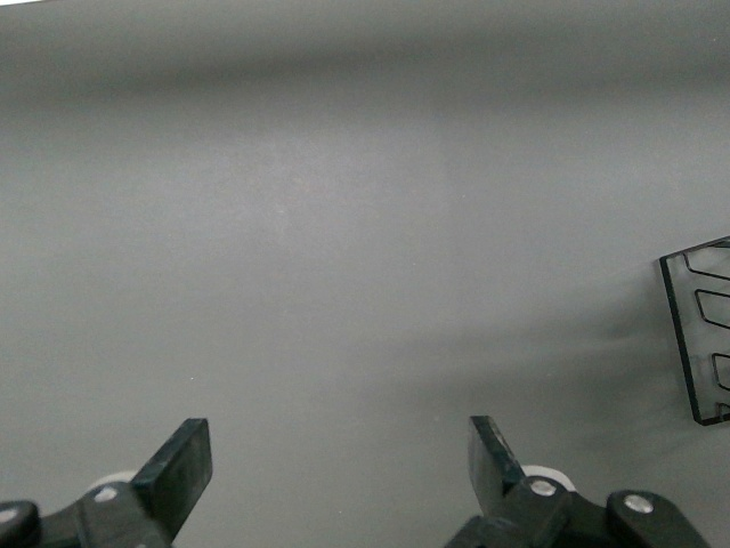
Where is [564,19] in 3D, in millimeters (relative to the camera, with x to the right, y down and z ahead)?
(239, -317, 537)

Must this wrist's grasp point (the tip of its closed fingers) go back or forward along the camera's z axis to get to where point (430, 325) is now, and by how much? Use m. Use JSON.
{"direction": "forward", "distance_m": 0.407}

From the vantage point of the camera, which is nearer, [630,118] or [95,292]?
[630,118]

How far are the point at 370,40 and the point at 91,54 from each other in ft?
1.16

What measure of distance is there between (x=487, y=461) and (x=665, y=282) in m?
0.56

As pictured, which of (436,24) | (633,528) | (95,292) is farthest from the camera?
(95,292)

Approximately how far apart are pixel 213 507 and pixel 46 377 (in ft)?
0.94

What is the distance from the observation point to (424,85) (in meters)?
0.55

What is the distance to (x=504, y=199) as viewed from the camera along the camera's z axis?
556 mm

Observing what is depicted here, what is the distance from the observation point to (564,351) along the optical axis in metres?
0.57

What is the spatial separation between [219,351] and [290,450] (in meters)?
0.16

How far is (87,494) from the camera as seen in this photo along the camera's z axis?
0.349ft

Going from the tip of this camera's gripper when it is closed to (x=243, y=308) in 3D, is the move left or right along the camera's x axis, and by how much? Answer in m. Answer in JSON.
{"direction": "left", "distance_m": 0.152}

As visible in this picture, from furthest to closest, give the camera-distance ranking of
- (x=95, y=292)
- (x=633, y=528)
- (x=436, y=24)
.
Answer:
(x=95, y=292), (x=436, y=24), (x=633, y=528)

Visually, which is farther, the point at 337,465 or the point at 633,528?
the point at 337,465

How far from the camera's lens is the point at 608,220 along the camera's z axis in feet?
1.82

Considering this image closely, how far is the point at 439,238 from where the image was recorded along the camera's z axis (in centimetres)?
56.2

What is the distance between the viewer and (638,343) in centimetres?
56.6

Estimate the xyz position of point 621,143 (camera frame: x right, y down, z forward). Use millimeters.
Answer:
(315, -169, 547)

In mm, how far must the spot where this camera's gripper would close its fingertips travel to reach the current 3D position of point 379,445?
451

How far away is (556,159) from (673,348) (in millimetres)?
288

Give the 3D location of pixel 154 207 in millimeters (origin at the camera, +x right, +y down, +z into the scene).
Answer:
(-276, -93, 568)

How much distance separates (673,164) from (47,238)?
80.8 centimetres

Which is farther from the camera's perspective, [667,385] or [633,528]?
[667,385]

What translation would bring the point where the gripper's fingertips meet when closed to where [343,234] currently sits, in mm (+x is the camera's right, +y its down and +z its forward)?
(-21, -119, 400)

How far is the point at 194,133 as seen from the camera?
559 mm

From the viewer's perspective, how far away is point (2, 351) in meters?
0.59
